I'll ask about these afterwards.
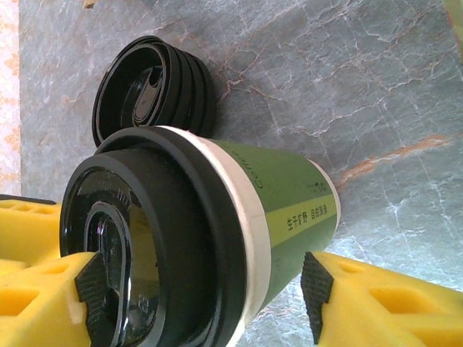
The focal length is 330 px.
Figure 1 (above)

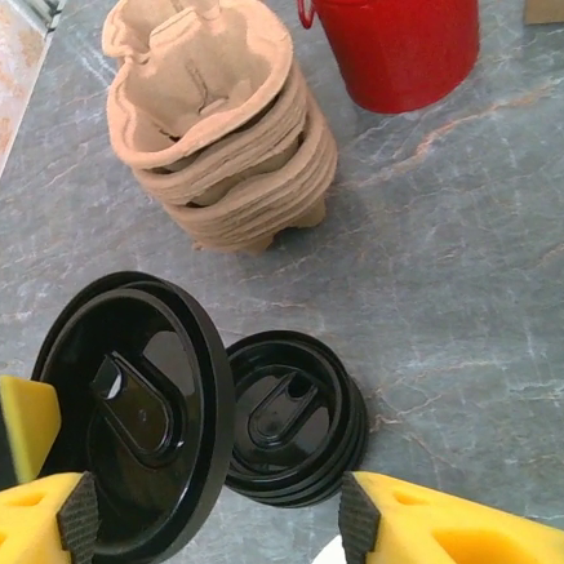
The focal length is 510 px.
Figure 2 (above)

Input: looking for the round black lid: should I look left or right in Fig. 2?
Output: left
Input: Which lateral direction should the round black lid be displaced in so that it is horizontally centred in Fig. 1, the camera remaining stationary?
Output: right
